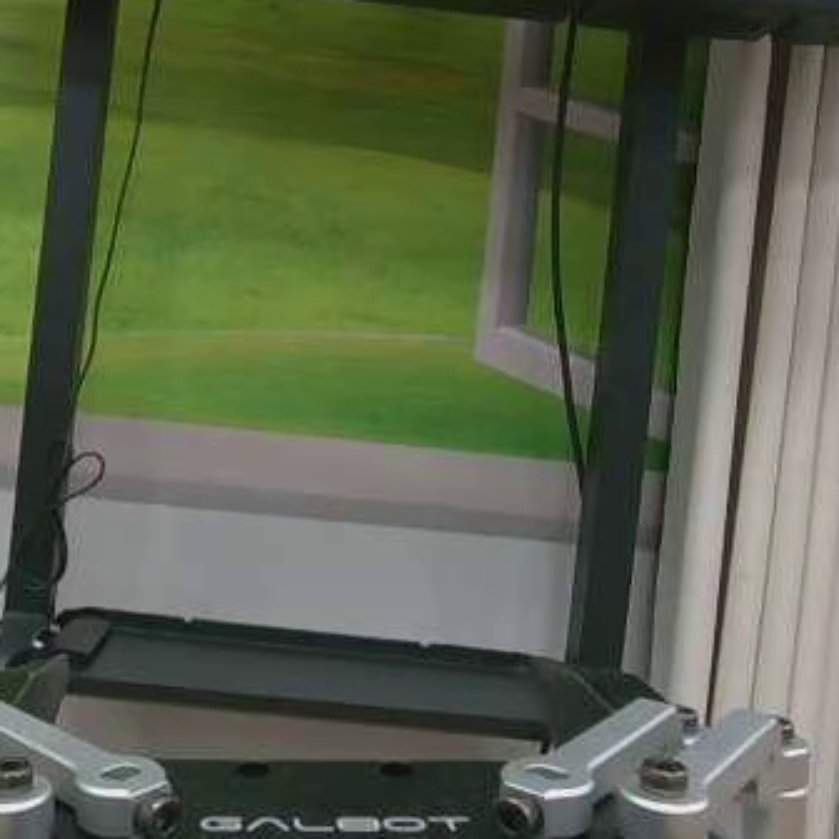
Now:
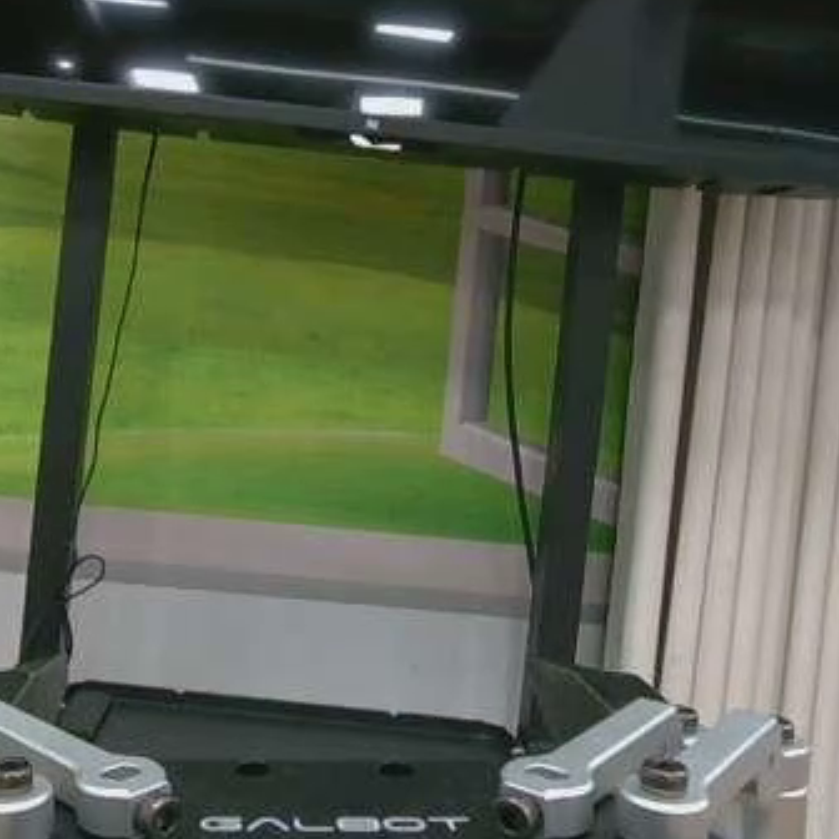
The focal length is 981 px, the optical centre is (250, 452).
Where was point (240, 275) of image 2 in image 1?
[255, 161]
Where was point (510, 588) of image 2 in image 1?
[556, 509]
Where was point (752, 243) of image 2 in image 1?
[829, 109]
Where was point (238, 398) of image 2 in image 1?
[252, 297]
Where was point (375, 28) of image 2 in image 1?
out of view
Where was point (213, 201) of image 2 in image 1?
[224, 78]
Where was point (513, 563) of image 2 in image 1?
[558, 481]
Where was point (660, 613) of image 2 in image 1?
[725, 527]
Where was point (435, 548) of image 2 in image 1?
[470, 464]
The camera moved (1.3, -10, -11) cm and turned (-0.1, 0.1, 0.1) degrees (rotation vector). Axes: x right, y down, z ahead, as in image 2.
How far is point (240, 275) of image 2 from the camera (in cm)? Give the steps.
Same point in image 1: (255, 161)
Lens distortion: small
Corrected for the turn = (255, 161) rotated by (0.1, -0.1, -0.1) degrees = (253, 159)
Disparity in y = 159 - 275 = -116 px
Pixels from centre = 159 - 452 = -293 px
Depth = (focal length * move down - pixels from centre * move ahead) / disparity = (981 * (-10) - (-293) * (-11)) / (-116) = (-9810 - 3223) / (-116) = -13033 / (-116) = 112.4 cm
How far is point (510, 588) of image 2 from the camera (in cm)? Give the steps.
Same point in image 1: (556, 509)
Lens distortion: small
Corrected for the turn = (556, 509) rotated by (0.1, -0.1, -0.1) degrees = (554, 507)
Disparity in y = 507 - 588 = -81 px
Pixels from centre = 507 - 452 = 55 px
Depth = (focal length * move down - pixels from centre * move ahead) / disparity = (981 * (-10) - 55 * (-11)) / (-81) = (-9810 - (-605)) / (-81) = -9205 / (-81) = 113.6 cm
